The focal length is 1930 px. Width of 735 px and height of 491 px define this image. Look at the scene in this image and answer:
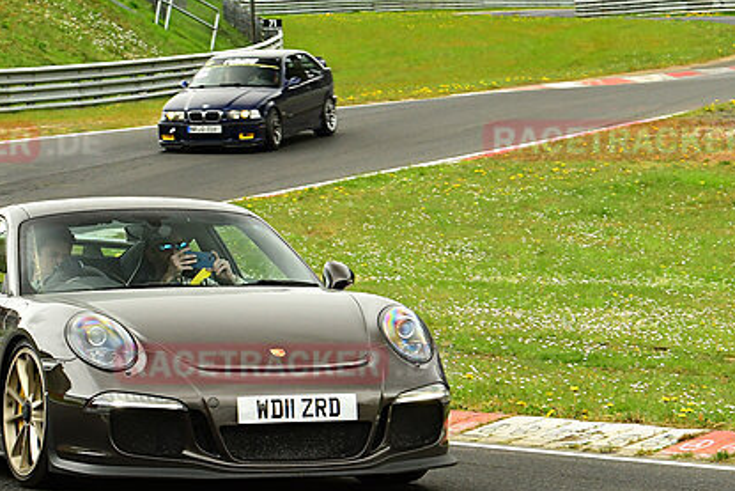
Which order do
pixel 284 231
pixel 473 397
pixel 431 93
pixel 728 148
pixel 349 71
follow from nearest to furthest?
pixel 473 397, pixel 284 231, pixel 728 148, pixel 431 93, pixel 349 71

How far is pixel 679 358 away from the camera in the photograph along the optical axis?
14.1 metres

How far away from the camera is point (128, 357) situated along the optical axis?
27.2 feet

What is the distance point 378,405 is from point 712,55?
134 feet

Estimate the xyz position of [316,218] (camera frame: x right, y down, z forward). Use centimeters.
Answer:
(-62, -32, 2325)

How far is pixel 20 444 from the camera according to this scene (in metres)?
8.65

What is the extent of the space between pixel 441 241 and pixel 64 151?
10.7 m

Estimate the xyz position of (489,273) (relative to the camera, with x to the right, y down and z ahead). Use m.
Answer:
(1.20, 0.28, 19.00)

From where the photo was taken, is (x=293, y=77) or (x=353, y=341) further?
(x=293, y=77)

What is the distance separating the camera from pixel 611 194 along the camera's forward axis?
24320 mm

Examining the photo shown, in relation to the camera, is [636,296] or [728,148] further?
[728,148]

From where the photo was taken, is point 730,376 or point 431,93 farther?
point 431,93

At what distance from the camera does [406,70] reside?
5327 cm

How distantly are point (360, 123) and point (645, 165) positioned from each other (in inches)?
371

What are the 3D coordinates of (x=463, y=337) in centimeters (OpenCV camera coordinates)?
(74, 71, 1505)

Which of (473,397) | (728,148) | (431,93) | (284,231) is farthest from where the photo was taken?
(431,93)

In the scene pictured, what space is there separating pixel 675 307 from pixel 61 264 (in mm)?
8589

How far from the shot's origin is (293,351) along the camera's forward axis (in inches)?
330

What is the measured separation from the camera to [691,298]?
1731 cm

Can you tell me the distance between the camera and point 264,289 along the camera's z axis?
917cm

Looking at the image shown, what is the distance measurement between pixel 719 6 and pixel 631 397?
6118 cm

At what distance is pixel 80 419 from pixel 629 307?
9.21 m

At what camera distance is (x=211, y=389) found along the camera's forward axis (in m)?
8.19
